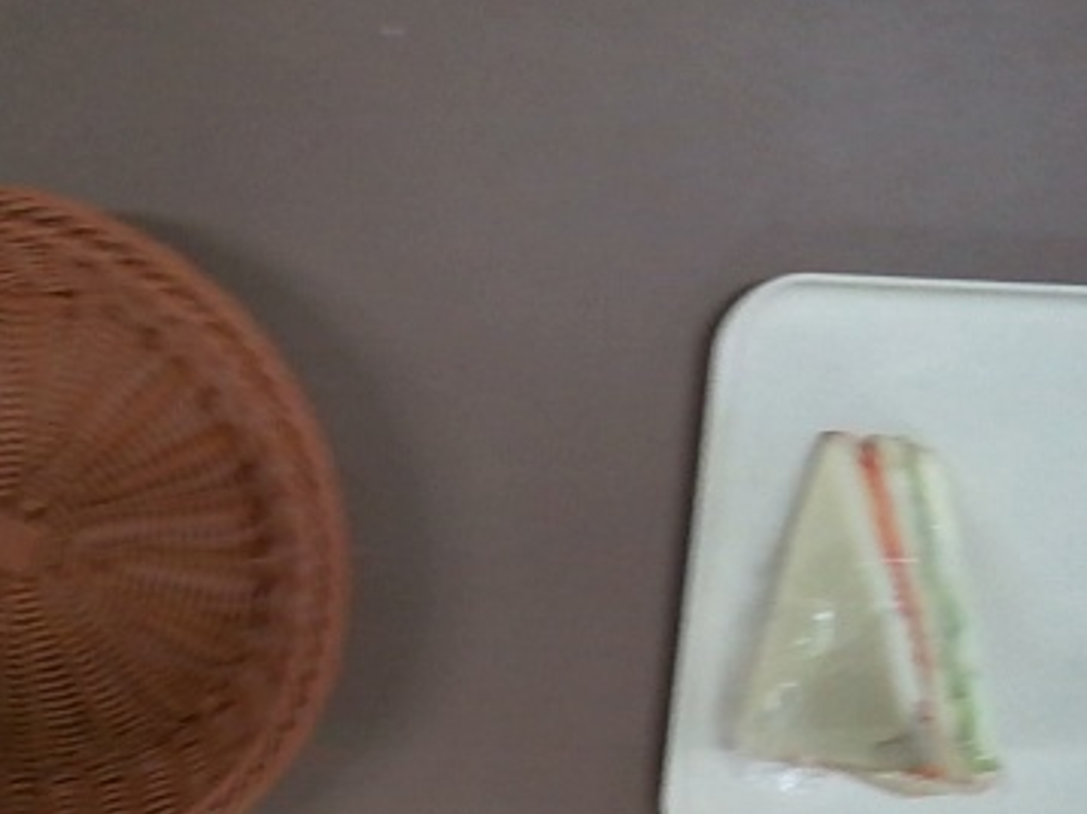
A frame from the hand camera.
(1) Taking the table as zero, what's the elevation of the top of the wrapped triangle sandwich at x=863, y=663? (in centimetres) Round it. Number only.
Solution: 8
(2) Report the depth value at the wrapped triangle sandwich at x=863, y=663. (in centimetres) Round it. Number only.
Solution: 50
